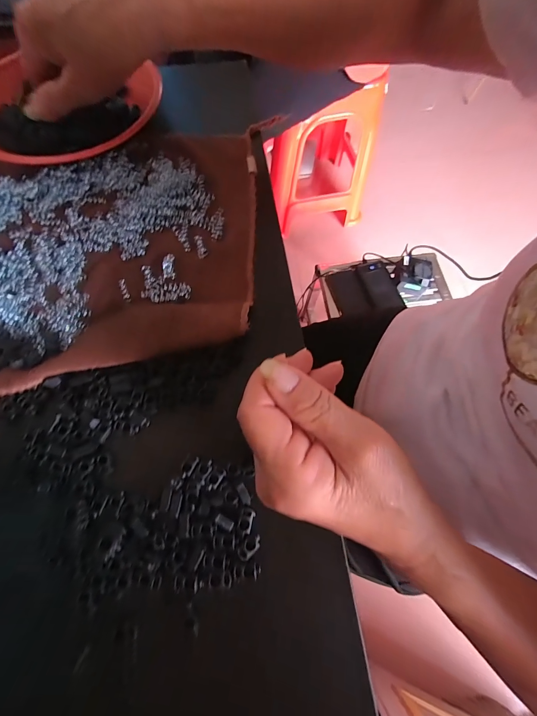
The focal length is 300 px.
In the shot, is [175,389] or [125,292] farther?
[125,292]

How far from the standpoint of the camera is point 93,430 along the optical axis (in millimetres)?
202

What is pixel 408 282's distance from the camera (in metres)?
0.72

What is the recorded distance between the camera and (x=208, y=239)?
26.0 centimetres

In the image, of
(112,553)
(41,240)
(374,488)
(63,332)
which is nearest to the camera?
(374,488)

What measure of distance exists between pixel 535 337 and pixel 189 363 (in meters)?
0.23

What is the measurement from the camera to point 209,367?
223 millimetres

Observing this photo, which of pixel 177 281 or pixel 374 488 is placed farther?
pixel 177 281

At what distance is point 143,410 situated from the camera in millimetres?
208

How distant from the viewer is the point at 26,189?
0.836 feet

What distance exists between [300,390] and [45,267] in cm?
23.6

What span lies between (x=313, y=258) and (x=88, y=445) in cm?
120.0

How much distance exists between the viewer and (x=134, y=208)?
25.7cm

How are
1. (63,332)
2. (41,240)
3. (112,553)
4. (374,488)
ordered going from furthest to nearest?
(41,240) > (63,332) > (112,553) > (374,488)

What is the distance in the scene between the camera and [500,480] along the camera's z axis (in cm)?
23.4

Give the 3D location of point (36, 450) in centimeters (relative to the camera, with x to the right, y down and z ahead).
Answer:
(-15.4, 6.1, 19.6)

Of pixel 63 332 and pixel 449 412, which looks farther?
pixel 449 412

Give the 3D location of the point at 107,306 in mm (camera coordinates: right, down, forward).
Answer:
(-129, -41, 233)

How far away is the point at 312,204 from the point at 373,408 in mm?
973

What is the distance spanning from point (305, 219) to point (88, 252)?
1.02 m

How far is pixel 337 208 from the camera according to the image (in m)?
1.11

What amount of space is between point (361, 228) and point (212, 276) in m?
1.14

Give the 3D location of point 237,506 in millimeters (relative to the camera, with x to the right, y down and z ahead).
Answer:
(-20, 92, 193)
